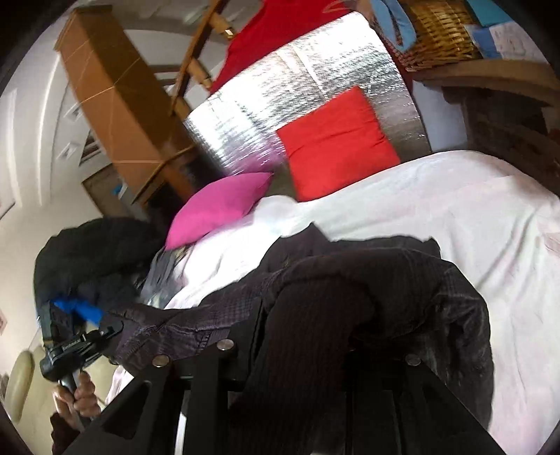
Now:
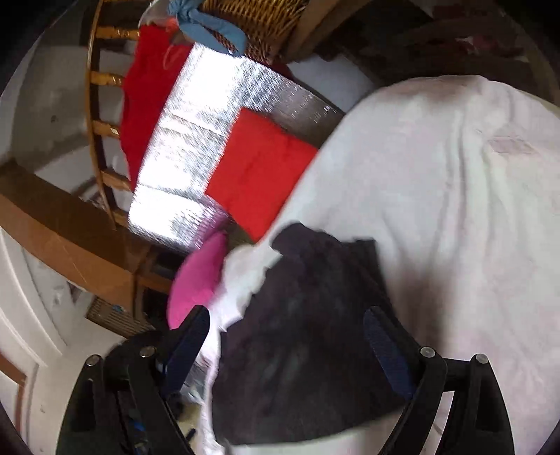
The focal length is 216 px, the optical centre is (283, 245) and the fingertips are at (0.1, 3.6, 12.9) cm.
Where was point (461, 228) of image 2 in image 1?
[509, 273]
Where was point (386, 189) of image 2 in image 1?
[459, 220]
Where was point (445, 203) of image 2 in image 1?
[502, 253]
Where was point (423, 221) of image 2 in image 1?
[482, 255]
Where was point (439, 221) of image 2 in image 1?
[495, 261]
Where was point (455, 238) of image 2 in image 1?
[503, 277]
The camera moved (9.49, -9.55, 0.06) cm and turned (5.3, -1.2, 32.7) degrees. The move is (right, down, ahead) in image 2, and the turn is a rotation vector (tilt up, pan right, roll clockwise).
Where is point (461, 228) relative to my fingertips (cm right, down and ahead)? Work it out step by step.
In image 1: (509, 273)
Lens distortion: too large to triangulate
Estimated depth ≈ 15.6 cm
Right of the camera ≈ 17.3 cm
Down from the camera ≈ -1.6 cm
From the fingertips = (right, down, depth) − fingertips = (17.3, -1.6, 15.6) − (0.1, 3.6, 12.9) = (17.2, -5.2, 2.7) cm
Would the fingertips close on that exact spot? no
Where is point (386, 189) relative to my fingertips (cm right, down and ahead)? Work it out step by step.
In image 1: (459, 220)
Lens distortion: too large to triangulate
Estimated depth ≈ 27.8 cm
Right of the camera ≈ 14.9 cm
Down from the camera ≈ -8.1 cm
From the fingertips = (right, down, depth) − fingertips = (14.9, -8.1, 27.8) − (0.1, 3.6, 12.9) = (14.8, -11.7, 14.9) cm
Would the fingertips close on that exact spot? no
